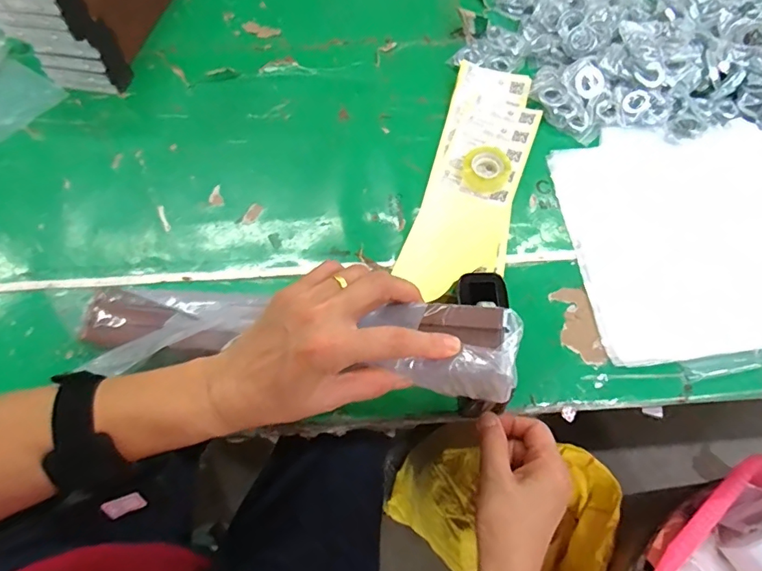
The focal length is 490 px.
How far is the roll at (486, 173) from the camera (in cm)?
55.1
